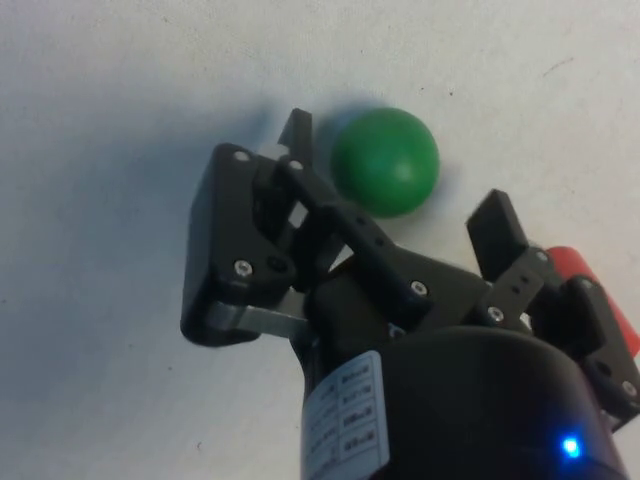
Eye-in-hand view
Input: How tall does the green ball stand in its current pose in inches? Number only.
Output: 1.7
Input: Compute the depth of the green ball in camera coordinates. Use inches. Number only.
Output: 8.8
